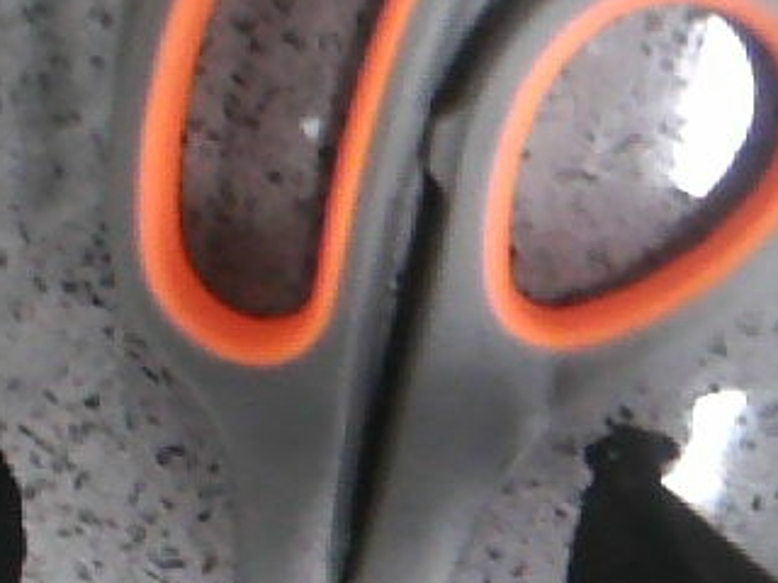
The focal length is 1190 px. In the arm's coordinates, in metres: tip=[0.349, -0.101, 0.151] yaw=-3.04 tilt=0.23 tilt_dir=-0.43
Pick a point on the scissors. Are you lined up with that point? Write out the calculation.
Scissors: at (414, 370)
Spot straight below the gripper: (336, 431)
Offset right in the image ≈ 0.009 m
Offset up in the image ≈ 0.008 m
Image right, in the arm's axes = (cos(yaw), sin(yaw)) = (cos(-3.04), sin(-3.04)) = (-0.995, -0.101)
Image up, in the arm's axes = (-sin(yaw), cos(yaw)) = (0.101, -0.995)
Move = offset right · image right + offset up · image up = 0.009 · (-0.995, -0.101) + 0.008 · (0.101, -0.995) = (-0.008, -0.009) m
New position = tip + move = (0.349, -0.101) + (-0.008, -0.009) = (0.341, -0.110) m
Length of the move = √((-0.008)² + (-0.009)²) = 0.012 m
Lined up (within 0.02 m)? 0.012 < 0.02, so yes
